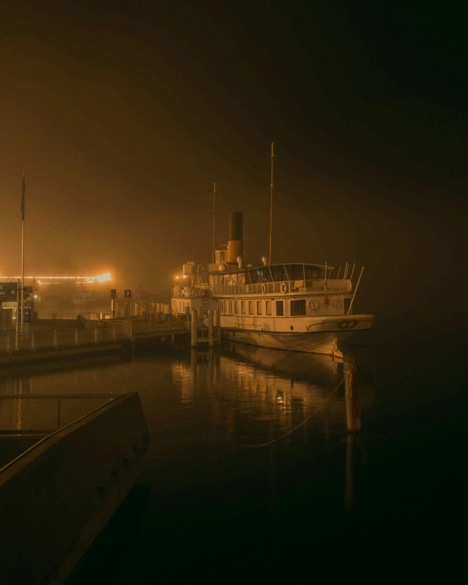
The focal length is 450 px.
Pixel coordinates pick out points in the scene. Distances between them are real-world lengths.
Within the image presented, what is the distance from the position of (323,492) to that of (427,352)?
36351mm

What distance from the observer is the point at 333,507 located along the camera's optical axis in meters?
9.77

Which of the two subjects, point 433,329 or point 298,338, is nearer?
point 298,338

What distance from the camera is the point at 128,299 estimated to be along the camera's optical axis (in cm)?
4262

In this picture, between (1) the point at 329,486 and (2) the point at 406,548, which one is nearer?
(2) the point at 406,548

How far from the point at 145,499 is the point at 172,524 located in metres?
1.12

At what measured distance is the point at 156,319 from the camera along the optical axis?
47.3 meters

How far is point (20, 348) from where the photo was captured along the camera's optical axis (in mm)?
25375

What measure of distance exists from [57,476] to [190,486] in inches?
220

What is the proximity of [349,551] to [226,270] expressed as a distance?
3649cm

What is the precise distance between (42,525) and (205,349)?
111 ft

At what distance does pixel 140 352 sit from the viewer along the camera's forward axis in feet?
118

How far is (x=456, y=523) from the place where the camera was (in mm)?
9070

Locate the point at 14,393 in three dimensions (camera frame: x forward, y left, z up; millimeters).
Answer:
(20234, 10000, -4591)

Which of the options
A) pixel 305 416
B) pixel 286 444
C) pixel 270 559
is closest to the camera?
pixel 270 559

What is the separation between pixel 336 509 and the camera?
31.8ft

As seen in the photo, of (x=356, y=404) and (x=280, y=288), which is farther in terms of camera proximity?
(x=280, y=288)

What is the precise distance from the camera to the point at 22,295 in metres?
34.9

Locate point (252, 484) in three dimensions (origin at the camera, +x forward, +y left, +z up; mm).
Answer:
(10711, -453, -4615)

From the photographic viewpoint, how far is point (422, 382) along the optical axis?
2680cm

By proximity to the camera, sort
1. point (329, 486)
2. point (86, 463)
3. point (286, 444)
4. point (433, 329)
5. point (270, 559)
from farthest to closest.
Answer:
1. point (433, 329)
2. point (286, 444)
3. point (329, 486)
4. point (270, 559)
5. point (86, 463)

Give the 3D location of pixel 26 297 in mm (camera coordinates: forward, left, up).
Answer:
(39312, 18346, -469)

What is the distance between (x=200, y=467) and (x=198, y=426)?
3.92 meters
